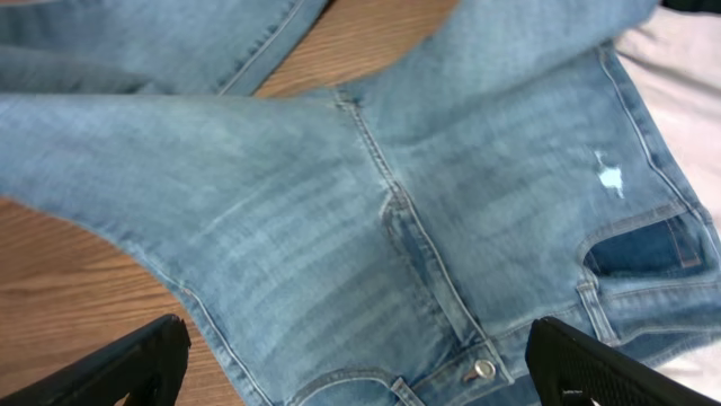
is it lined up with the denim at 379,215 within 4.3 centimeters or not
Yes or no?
No.

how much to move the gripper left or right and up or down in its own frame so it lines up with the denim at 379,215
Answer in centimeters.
1.8 centimeters to the right, 7.5 centimeters down.

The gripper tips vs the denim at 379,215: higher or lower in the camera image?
Lower.

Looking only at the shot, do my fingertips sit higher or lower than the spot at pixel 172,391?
Higher.

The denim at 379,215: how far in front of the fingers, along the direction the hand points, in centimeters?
21.7 centimeters.

